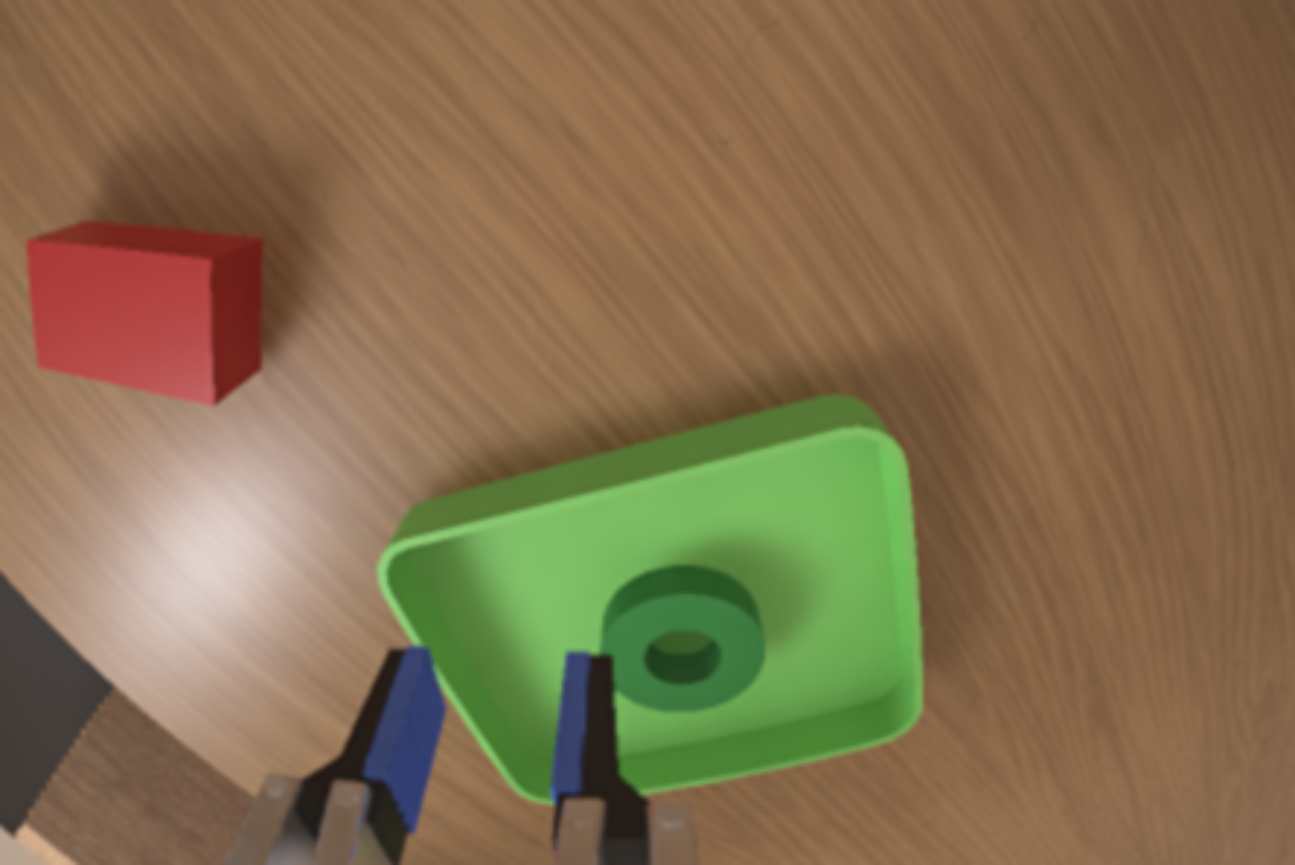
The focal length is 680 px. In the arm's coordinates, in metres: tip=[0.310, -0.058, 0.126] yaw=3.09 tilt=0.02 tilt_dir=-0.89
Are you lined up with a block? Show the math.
Block: at (149, 307)
Going straight down, the gripper lands at: (560, 444)
Gap right in the picture: about -0.138 m
Gap up in the picture: about 0.072 m
Picture right, in the arm's axes = (cos(yaw), sin(yaw)) = (cos(3.09), sin(3.09)) = (-0.999, 0.052)
Picture up, in the arm's axes = (-sin(yaw), cos(yaw)) = (-0.052, -0.999)
Move = gap right * picture right + gap up * picture up = -0.138 * (-0.999, 0.052) + 0.072 * (-0.052, -0.999) = (0.134, -0.079) m
Target = tip + move = (0.310, -0.058) + (0.134, -0.079) = (0.444, -0.137) m
Distance to move = sqrt(0.134^2 + (-0.079)^2) = 0.156 m
Lined up (within 0.02 m)? 0.156 >= 0.02, so no
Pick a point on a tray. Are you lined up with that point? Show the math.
Tray: at (726, 522)
Going straight down, the gripper lands at: (560, 444)
Gap right in the picture: about 0.062 m
Gap up in the picture: about -0.033 m
Picture right, in the arm's axes = (cos(yaw), sin(yaw)) = (cos(3.09), sin(3.09)) = (-0.999, 0.052)
Picture up, in the arm's axes = (-sin(yaw), cos(yaw)) = (-0.052, -0.999)
Move = gap right * picture right + gap up * picture up = 0.062 * (-0.999, 0.052) + (-0.033) * (-0.052, -0.999) = (-0.060, 0.036) m
Target = tip + move = (0.310, -0.058) + (-0.060, 0.036) = (0.250, -0.022) m
Distance to move = sqrt((-0.060)^2 + 0.036^2) = 0.070 m
Lined up (within 0.02 m)? 0.070 >= 0.02, so no
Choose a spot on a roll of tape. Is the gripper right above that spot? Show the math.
Roll of tape: at (682, 607)
Going straight down, the gripper lands at: (560, 444)
Gap right in the picture: about 0.045 m
Gap up in the picture: about -0.059 m
Picture right, in the arm's axes = (cos(yaw), sin(yaw)) = (cos(3.09), sin(3.09)) = (-0.999, 0.052)
Picture up, in the arm's axes = (-sin(yaw), cos(yaw)) = (-0.052, -0.999)
Move = gap right * picture right + gap up * picture up = 0.045 * (-0.999, 0.052) + (-0.059) * (-0.052, -0.999) = (-0.042, 0.061) m
Target = tip + move = (0.310, -0.058) + (-0.042, 0.061) = (0.268, 0.003) m
Distance to move = sqrt((-0.042)^2 + 0.061^2) = 0.074 m
Lined up (within 0.02 m)? 0.074 >= 0.02, so no
